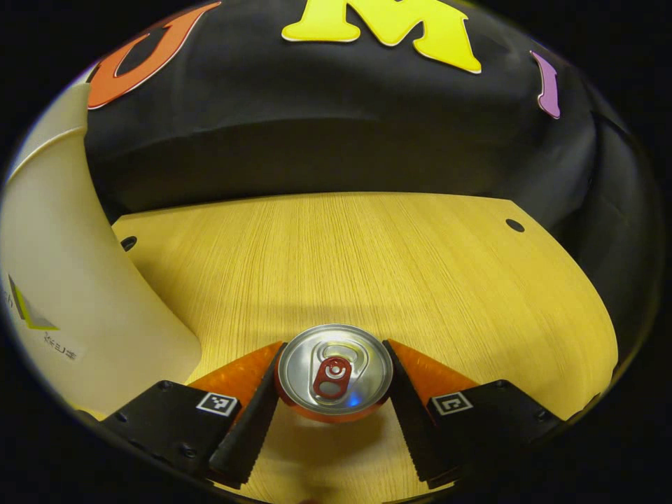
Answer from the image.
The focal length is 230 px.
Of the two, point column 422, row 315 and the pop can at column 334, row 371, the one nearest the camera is the pop can at column 334, row 371.
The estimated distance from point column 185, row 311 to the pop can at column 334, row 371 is 20.7 cm.
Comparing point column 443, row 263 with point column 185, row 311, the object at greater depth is point column 443, row 263.
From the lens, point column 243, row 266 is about 26.8 cm away.
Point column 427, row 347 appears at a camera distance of 19.2 cm.
